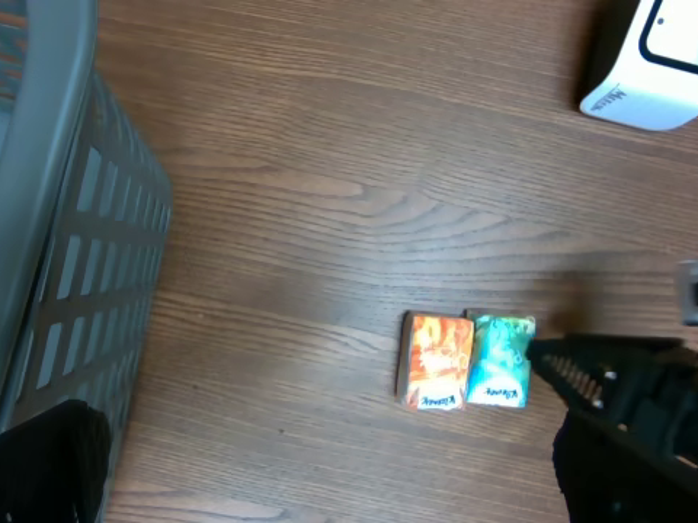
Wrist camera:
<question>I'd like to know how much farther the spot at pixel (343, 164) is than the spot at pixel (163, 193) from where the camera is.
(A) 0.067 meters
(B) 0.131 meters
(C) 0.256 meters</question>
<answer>(A) 0.067 meters</answer>
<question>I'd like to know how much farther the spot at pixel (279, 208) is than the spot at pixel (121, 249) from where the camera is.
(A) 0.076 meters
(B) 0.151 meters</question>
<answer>(B) 0.151 meters</answer>
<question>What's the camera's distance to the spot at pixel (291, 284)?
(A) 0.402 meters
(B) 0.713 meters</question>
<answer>(A) 0.402 meters</answer>
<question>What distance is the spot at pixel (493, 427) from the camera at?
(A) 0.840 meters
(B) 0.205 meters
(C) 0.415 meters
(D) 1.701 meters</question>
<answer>(C) 0.415 meters</answer>
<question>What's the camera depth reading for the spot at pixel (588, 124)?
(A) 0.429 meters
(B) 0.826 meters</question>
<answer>(A) 0.429 meters</answer>
